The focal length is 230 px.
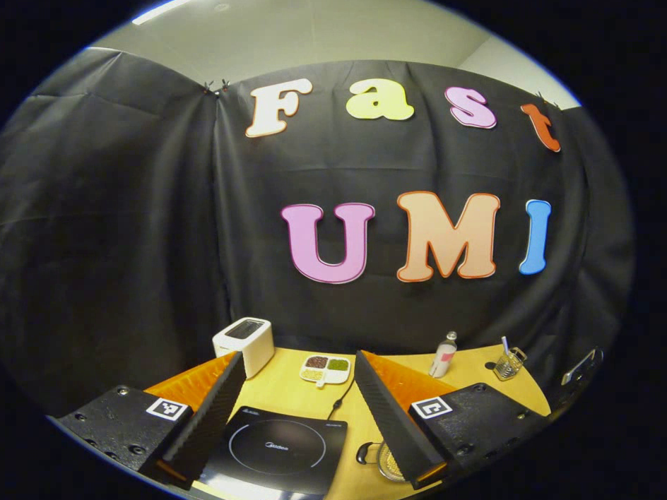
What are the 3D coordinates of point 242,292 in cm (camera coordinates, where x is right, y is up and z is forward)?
(-38.5, -21.0, 89.4)

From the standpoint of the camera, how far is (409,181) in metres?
0.734

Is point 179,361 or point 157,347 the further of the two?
point 179,361

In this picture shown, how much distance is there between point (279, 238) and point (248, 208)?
20.0 cm

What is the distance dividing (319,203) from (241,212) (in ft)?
1.096

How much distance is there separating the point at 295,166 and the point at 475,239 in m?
0.741

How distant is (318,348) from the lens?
2.809 feet

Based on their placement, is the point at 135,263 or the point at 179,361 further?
the point at 179,361

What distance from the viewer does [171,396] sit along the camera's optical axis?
6.8 centimetres

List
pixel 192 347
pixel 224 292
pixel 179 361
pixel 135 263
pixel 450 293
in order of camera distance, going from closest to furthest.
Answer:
pixel 135 263 < pixel 179 361 < pixel 192 347 < pixel 450 293 < pixel 224 292

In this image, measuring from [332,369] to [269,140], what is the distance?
40.09 inches

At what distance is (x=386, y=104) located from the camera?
710mm

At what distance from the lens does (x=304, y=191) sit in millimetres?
816

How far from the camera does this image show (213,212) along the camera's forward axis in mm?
870

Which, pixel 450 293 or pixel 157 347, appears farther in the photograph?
pixel 450 293

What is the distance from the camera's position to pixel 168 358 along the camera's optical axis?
0.485 m

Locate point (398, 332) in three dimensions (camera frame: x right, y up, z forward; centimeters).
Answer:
(25.8, -35.1, 78.2)

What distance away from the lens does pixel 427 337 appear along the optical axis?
0.762 meters

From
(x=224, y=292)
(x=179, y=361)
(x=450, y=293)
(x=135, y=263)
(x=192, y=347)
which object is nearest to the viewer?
(x=135, y=263)

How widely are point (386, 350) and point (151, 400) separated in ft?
2.888

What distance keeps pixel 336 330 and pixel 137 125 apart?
114.4 centimetres

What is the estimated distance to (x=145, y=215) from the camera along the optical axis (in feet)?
1.666

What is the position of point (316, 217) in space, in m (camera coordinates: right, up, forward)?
(-0.059, 0.136, 0.814)
